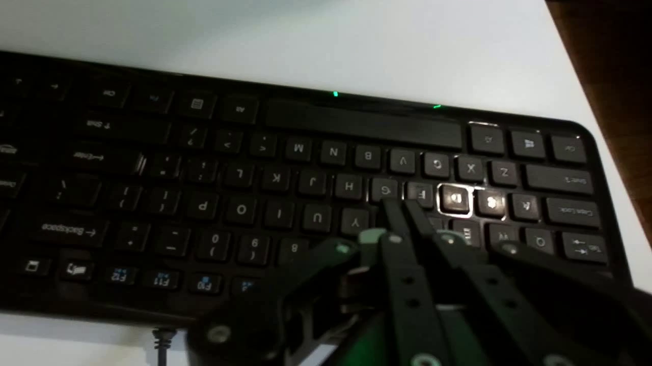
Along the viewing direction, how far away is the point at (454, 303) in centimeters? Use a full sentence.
The distance from the camera to the point at (454, 303) is 10.9 cm.
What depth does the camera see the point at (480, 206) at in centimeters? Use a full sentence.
The camera is separated from the point at (480, 206) by 19.7 cm.
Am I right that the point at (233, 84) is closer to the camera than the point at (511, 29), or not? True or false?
true
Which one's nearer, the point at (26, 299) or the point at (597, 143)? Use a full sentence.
Measured from the camera, the closer of the point at (26, 299) and the point at (597, 143) is the point at (26, 299).
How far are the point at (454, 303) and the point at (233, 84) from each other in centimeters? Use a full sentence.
The point at (454, 303) and the point at (233, 84) are 17.4 cm apart.
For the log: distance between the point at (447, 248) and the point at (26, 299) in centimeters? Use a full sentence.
The 3D distance between the point at (447, 248) and the point at (26, 299) comes to 18.4 cm.
